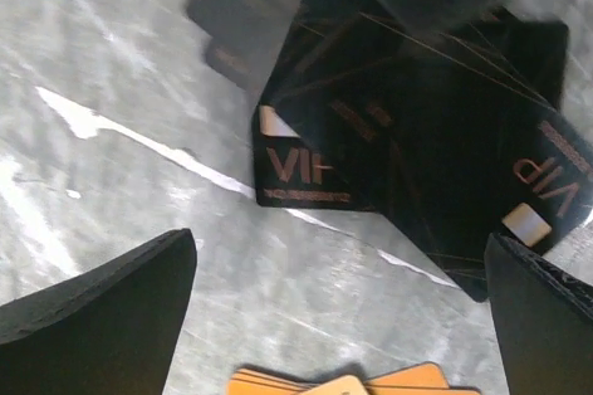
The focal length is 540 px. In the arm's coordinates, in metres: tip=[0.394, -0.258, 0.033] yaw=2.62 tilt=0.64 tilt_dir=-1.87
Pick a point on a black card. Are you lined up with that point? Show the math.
Black card: at (449, 145)
Spot straight below the gripper: (349, 224)
Offset right in the image ≈ 0.028 m
Offset up in the image ≈ 0.027 m
Image right, in the arm's axes = (cos(yaw), sin(yaw)) = (cos(2.62), sin(2.62)) = (-0.867, 0.498)
Image up, in the arm's axes = (-sin(yaw), cos(yaw)) = (-0.498, -0.867)
Move = offset right · image right + offset up · image up = 0.028 · (-0.867, 0.498) + 0.027 · (-0.498, -0.867) = (-0.038, -0.009) m
Target = tip + move = (0.394, -0.258) + (-0.038, -0.009) = (0.356, -0.267) m
Length of the move = √((-0.038)² + (-0.009)²) = 0.039 m
Lined up (within 0.02 m)? 0.039 ≥ 0.02, so no
